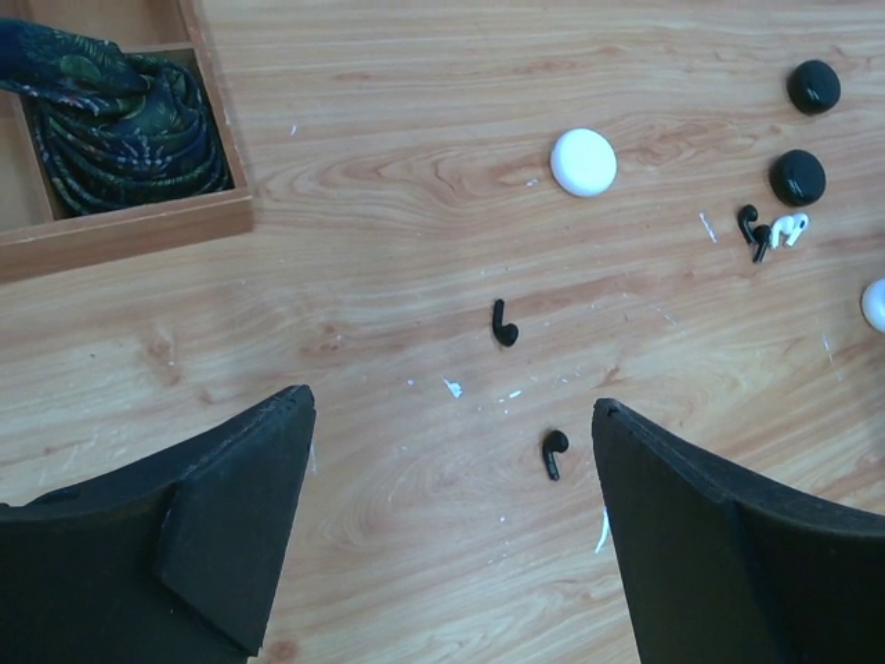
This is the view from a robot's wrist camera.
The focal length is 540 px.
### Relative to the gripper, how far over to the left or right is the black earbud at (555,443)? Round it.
Right by 7 cm.

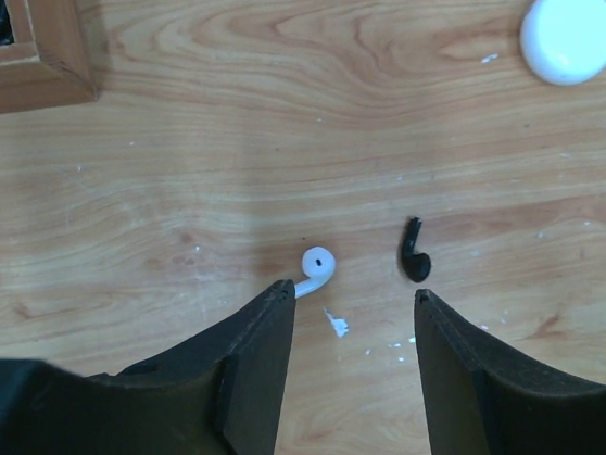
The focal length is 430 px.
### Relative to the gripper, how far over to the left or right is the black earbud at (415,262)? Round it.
Right by 3 cm.

